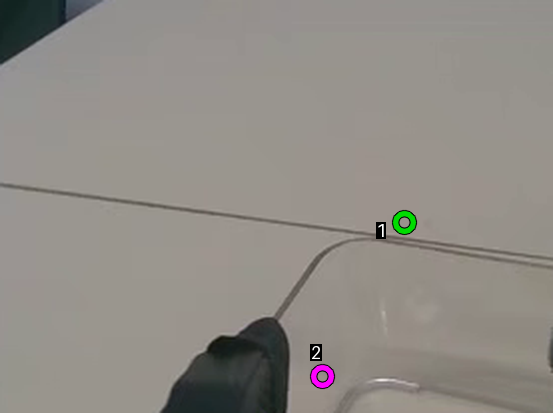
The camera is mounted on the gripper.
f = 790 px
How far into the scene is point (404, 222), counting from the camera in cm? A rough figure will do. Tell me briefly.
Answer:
Looks like 33 cm.
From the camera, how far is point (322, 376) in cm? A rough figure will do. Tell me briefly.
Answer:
Estimated at 26 cm.
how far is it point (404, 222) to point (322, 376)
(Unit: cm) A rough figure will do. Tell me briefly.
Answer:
It comes to 9 cm.
